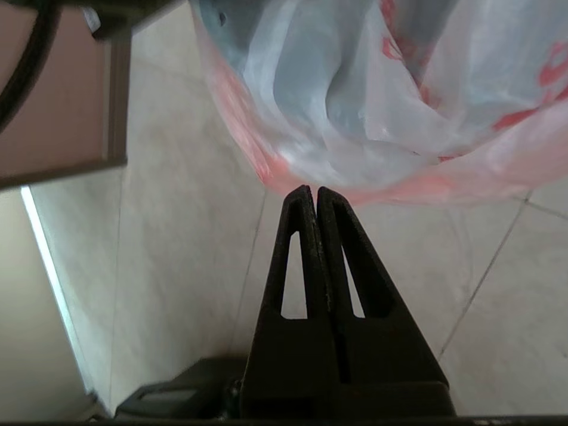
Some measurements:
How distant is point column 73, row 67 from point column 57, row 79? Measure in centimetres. 3.0
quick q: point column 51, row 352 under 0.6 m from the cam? No
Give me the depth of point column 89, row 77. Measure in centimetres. 60.0
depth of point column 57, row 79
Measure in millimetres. 561
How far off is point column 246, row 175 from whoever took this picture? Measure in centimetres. 57.5
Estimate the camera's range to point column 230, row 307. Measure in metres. 0.661
